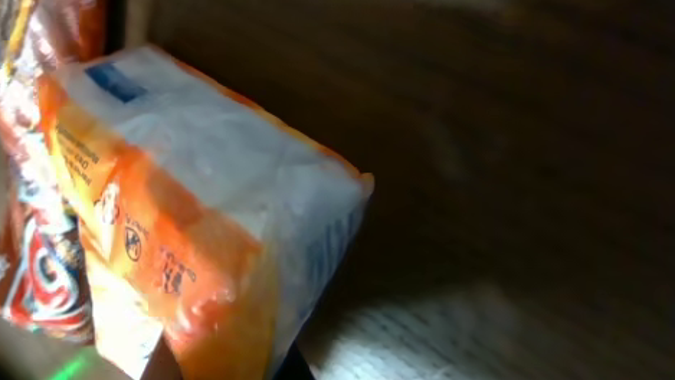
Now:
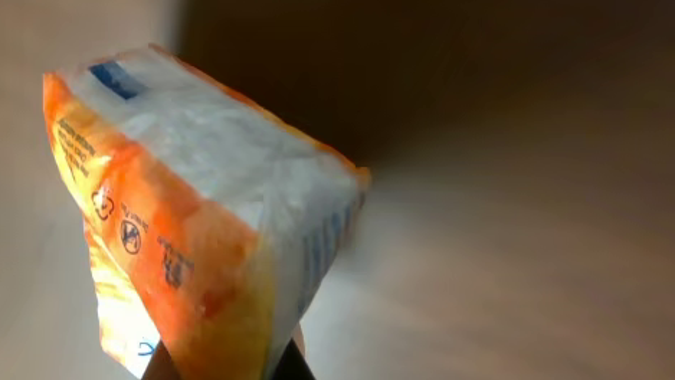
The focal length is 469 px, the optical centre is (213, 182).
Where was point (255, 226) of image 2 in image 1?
moved
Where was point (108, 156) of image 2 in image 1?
moved
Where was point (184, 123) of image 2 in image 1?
moved
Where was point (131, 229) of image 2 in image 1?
moved
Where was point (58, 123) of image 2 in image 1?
moved
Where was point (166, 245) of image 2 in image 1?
moved
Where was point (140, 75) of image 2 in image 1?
moved
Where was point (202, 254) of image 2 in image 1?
moved
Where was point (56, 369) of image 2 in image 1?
out of view
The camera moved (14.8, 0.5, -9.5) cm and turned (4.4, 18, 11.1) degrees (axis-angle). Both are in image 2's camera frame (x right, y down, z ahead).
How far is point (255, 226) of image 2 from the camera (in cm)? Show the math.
Same point in image 1: it moved, so can't triangulate
Depth by eye ≈ 5.2 cm
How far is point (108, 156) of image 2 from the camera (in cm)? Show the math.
Same point in image 1: it moved, so can't triangulate
Depth by eye ≈ 6.0 cm
